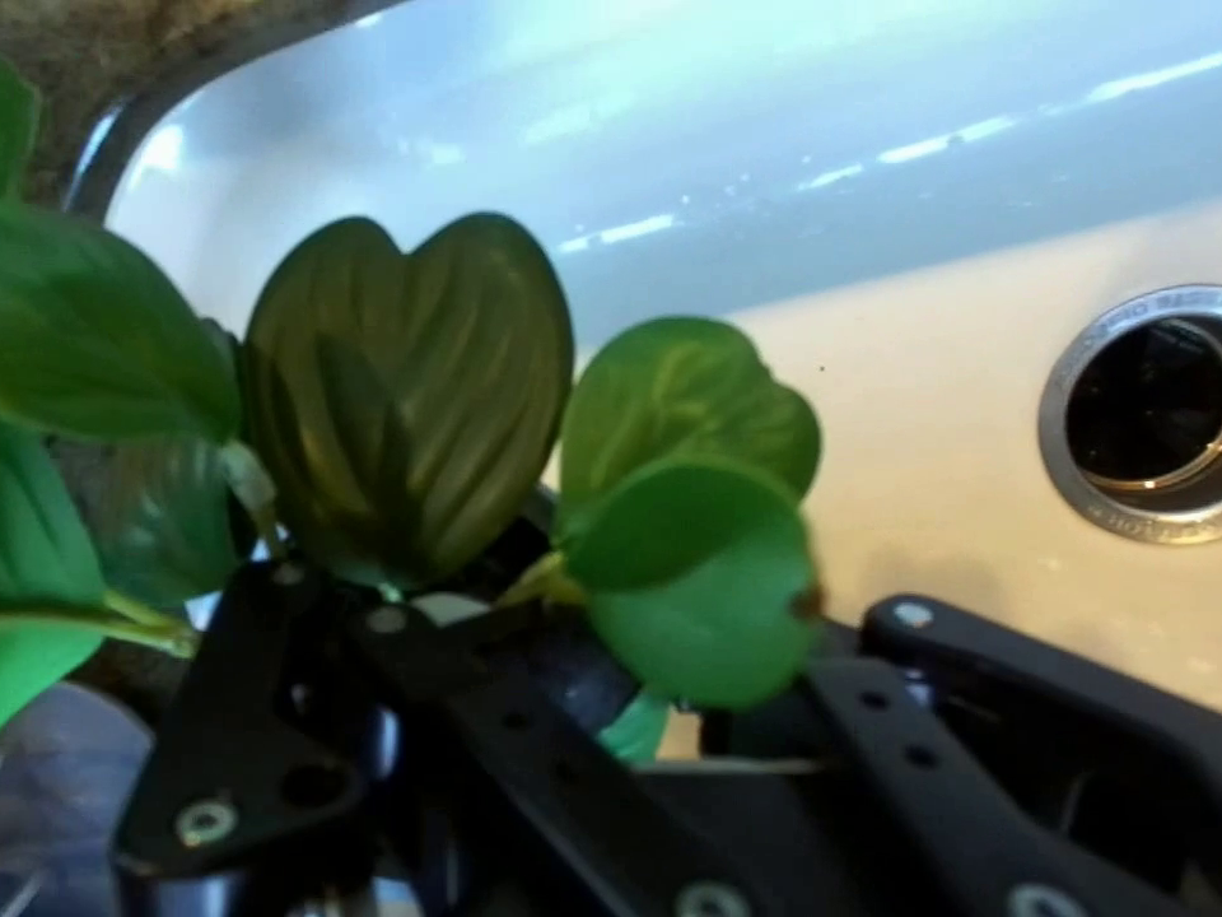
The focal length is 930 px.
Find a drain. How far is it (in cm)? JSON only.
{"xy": [1160, 409], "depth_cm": 42.1}
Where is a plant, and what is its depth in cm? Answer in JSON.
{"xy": [357, 428], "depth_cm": 13.7}
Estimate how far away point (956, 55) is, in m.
0.356
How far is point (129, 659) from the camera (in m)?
0.275
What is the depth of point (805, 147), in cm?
38.3
